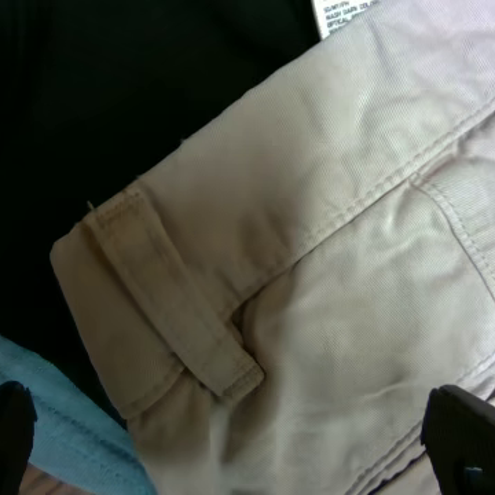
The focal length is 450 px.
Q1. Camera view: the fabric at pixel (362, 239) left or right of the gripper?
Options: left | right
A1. right

